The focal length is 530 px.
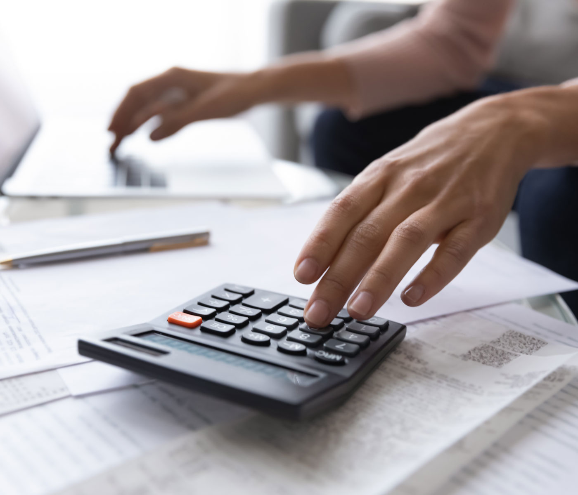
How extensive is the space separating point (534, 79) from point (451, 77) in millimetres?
659

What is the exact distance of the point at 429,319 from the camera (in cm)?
37

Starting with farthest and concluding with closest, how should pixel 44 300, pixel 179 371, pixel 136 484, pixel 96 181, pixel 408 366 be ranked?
pixel 96 181 > pixel 44 300 > pixel 408 366 > pixel 179 371 > pixel 136 484

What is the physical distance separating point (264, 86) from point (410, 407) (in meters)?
0.68

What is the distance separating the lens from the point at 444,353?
0.33m

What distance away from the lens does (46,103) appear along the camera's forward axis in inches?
93.8

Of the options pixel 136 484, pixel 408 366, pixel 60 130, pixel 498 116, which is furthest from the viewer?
pixel 60 130

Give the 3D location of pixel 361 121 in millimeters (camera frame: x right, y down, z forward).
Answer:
(148, -258, 1097)

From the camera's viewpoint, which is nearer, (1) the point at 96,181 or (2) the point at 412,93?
(1) the point at 96,181

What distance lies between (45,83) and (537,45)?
80.0 inches

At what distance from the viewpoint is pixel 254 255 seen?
488 millimetres

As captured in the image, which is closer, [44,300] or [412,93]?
[44,300]

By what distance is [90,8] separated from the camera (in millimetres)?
2252

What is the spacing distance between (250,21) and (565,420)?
2507 millimetres

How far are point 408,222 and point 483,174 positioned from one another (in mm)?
91

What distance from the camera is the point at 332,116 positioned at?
3.69 feet

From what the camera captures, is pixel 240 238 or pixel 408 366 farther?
pixel 240 238

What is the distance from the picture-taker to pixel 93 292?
1.31 ft

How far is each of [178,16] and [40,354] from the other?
2350 millimetres

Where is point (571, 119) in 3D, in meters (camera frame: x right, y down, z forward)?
(0.26, -0.12, 0.50)

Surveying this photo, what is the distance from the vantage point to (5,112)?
0.69 metres

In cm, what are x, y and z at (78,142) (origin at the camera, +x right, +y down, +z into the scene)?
(-33, -16, 82)

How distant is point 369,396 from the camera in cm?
28
